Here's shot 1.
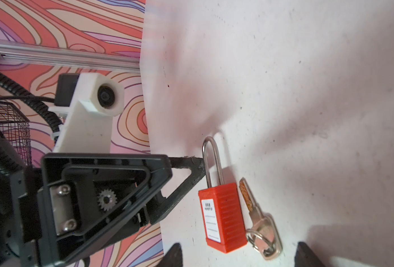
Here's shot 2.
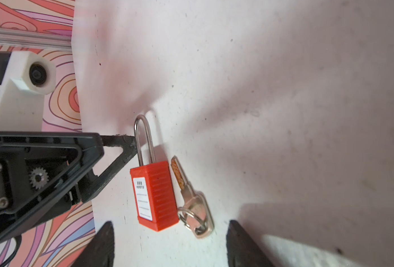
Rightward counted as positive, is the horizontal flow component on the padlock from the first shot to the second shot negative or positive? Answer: Negative
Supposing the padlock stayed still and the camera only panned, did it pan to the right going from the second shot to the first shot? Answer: No
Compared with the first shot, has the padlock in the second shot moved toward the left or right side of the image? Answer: Left
